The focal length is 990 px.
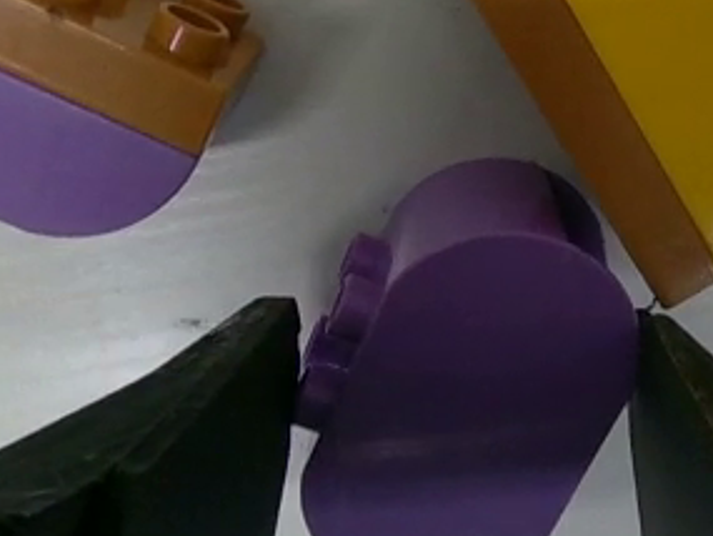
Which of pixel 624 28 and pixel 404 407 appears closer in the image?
pixel 624 28

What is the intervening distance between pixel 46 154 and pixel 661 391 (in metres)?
0.081

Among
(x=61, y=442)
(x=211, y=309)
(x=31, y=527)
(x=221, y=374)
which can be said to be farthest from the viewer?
(x=211, y=309)

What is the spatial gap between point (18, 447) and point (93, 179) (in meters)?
0.042

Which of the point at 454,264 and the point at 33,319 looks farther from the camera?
the point at 33,319

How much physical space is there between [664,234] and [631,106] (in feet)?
0.061

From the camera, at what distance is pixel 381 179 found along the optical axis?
158mm

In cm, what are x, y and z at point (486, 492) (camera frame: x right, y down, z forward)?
(1.9, 3.3, 14.5)

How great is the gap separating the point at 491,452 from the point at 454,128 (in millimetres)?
50

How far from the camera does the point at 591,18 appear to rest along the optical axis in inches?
4.52

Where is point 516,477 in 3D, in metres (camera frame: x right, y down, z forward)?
(0.024, 0.031, 0.144)

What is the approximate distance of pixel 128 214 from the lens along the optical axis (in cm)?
13.0

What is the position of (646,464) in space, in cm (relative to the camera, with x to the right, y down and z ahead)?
(3.7, 2.5, 12.4)

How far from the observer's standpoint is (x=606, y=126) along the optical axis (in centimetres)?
12.1

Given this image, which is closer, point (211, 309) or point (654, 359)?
point (654, 359)

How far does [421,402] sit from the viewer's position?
141mm

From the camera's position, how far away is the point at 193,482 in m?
0.104

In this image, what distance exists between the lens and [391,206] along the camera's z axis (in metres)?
0.160

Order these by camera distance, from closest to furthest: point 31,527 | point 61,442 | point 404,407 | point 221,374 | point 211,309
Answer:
point 31,527
point 61,442
point 221,374
point 404,407
point 211,309

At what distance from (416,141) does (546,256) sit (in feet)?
0.112

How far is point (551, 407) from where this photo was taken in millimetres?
139

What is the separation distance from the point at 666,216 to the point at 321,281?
0.204ft

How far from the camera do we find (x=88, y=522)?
0.262 feet
